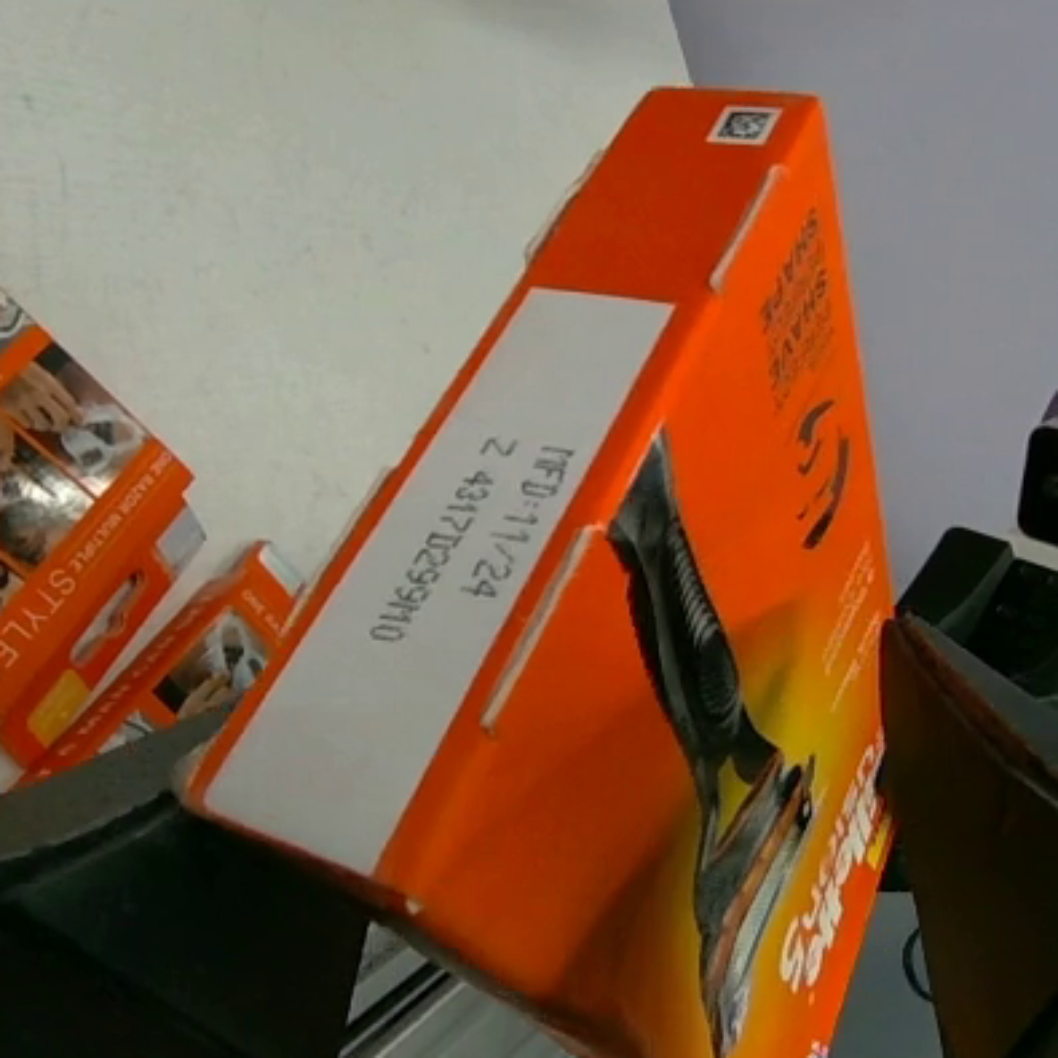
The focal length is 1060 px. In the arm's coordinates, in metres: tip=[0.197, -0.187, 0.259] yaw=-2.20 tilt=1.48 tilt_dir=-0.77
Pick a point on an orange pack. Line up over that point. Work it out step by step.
Orange pack: at (17, 526)
Spot straight below the gripper: (652, 631)
Error right in the picture ≈ 0.002 m
Error up in the picture ≈ 0.078 m
Picture right, in the arm's axes = (cos(yaw), sin(yaw)) = (cos(-2.20), sin(-2.20)) = (-0.589, -0.808)
Picture up, in the arm's axes = (-sin(yaw), cos(yaw)) = (0.808, -0.589)
Move = error right × picture right + error up × picture up = 0.002 × (-0.589, -0.808) + 0.078 × (0.808, -0.589) = (0.062, -0.048) m
Goal = tip + move = (0.197, -0.187) + (0.062, -0.048) = (0.259, -0.235) m
Distance to move = √(0.062² + (-0.048)²) = 0.078 m
Lined up to begin with (within 0.02 m)? 0.078 ≥ 0.02, so no
